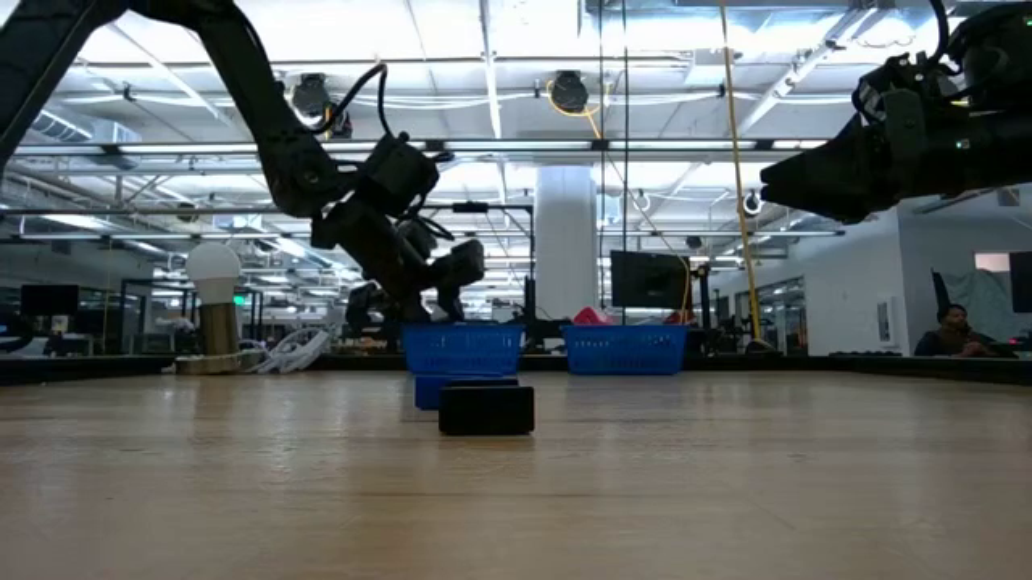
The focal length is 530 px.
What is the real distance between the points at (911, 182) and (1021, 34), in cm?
12.5
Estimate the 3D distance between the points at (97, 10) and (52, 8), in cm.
3.5
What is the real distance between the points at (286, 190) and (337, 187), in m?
0.05
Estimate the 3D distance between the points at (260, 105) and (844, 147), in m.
0.51
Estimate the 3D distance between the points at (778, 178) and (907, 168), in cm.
9.7
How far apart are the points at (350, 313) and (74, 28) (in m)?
0.35
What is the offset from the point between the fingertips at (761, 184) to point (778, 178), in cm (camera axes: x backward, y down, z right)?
3.3, 0.1, -0.2
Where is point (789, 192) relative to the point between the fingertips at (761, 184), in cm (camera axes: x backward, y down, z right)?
-1.3, 0.5, 3.2
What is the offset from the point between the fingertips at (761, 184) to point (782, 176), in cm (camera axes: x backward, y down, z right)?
3.6, 0.0, 0.1
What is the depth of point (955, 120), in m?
0.40
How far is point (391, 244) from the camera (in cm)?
55.5
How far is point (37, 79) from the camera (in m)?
0.42
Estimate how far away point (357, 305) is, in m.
0.62
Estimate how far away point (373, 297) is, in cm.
63.2
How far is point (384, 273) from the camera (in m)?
0.57
